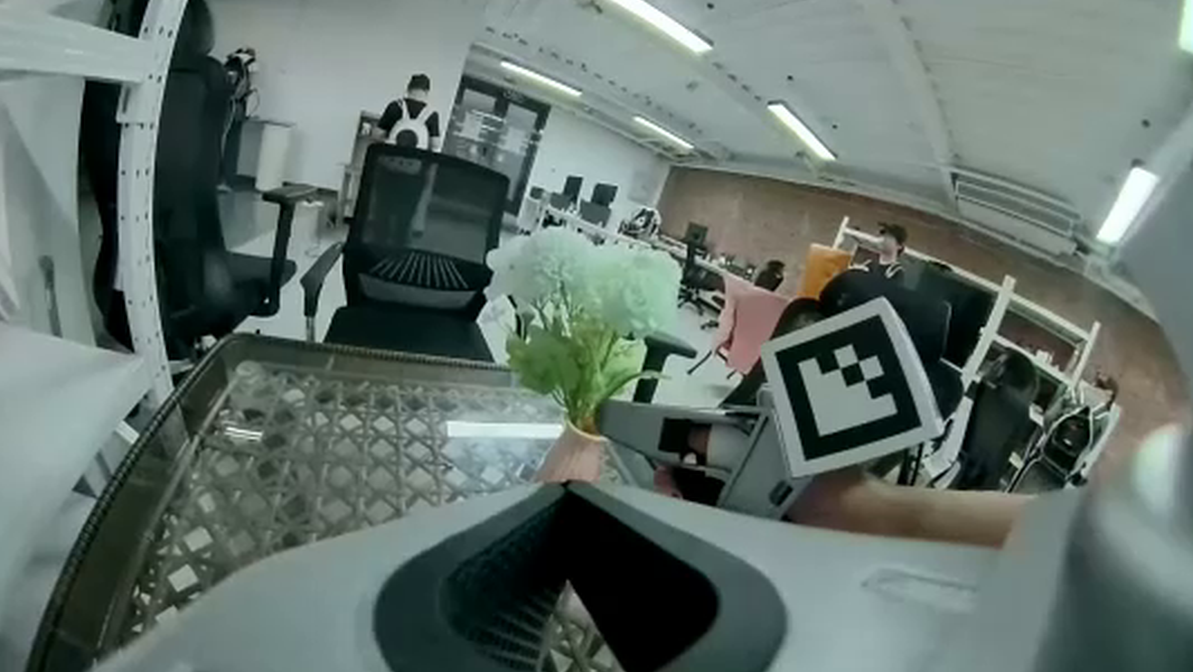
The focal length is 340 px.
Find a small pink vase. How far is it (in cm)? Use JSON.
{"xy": [578, 455], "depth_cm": 27.4}
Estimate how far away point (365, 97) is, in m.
3.00
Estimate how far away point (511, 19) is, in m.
3.19
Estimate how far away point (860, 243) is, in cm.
318.9
